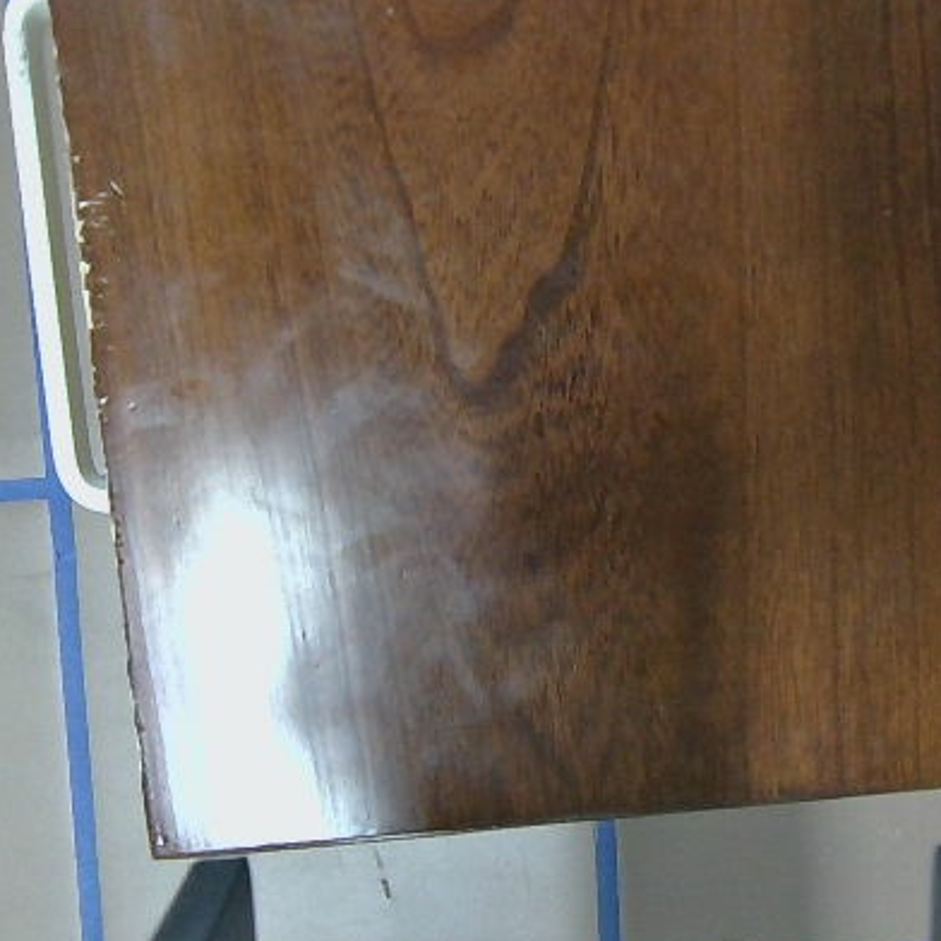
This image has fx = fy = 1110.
| Vertical fingertip aim correction toward the white handle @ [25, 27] (wrist cam) | Up. |
| the white handle distance from viewpoint | 33.9 centimetres. |
| the white handle sideways distance from gripper | Left 15.8 centimetres. |
